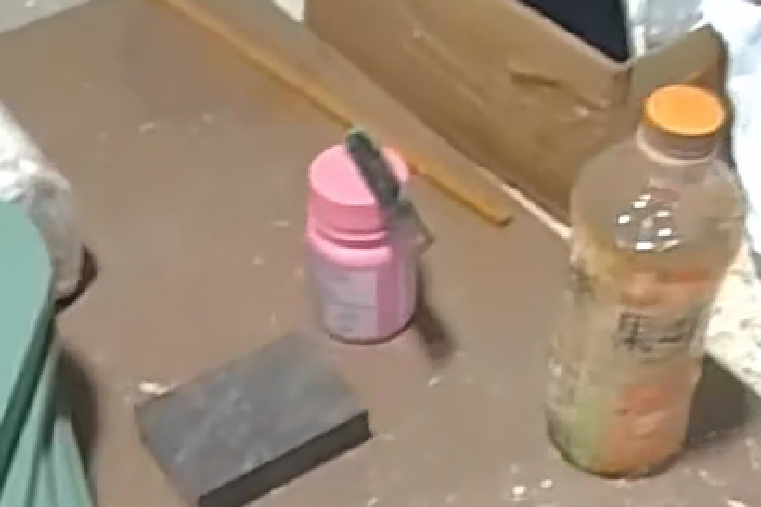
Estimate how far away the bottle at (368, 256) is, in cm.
64.9
